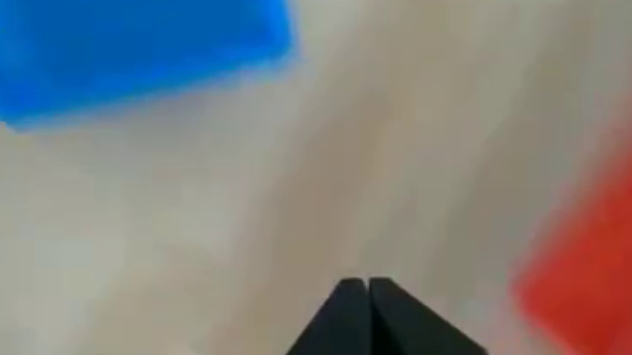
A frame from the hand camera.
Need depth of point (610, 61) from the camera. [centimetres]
Approx. 31.8 centimetres.
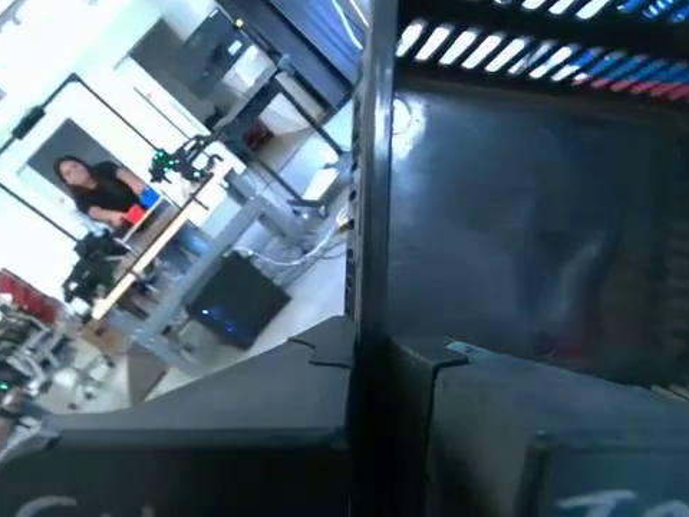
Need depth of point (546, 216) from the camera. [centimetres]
Approx. 18.1 centimetres.
